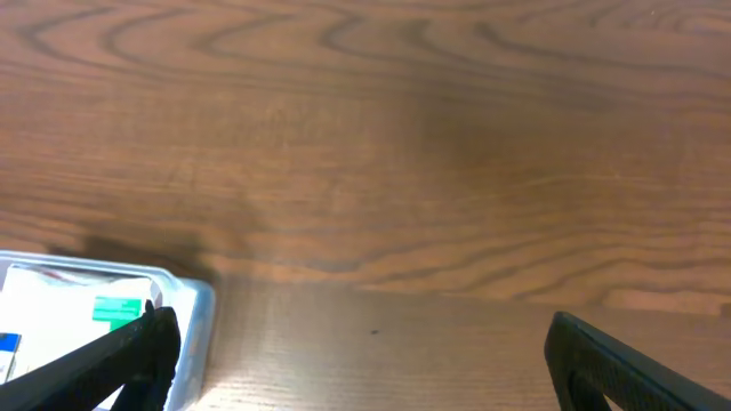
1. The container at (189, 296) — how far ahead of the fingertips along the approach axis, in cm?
18 centimetres.
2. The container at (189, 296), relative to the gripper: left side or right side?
Left.
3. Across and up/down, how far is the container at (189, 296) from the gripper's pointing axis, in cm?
Left 15 centimetres / down 13 centimetres.
